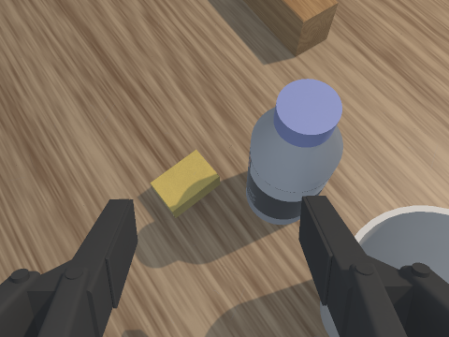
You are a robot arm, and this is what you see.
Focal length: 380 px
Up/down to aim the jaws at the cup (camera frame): Down.
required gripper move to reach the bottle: Right 3.8 centimeters / up 1.4 centimeters / forward 4.2 centimeters.
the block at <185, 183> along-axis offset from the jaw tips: 11.6 centimeters.
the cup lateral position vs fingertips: Right 12.0 centimeters.
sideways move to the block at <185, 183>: Left 2.2 centimeters.
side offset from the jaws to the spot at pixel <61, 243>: Left 11.4 centimeters.
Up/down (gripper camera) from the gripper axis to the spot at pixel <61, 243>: Down.
